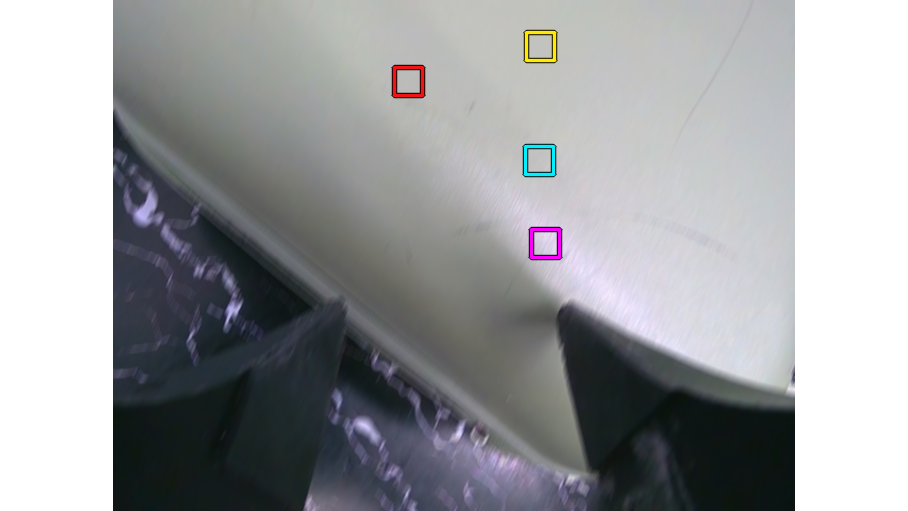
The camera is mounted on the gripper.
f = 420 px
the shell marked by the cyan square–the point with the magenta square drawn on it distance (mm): 32
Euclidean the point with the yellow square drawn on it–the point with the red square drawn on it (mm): 57
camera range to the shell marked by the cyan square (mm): 158
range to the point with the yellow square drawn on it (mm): 163
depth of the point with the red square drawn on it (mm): 146
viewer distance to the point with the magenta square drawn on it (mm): 157
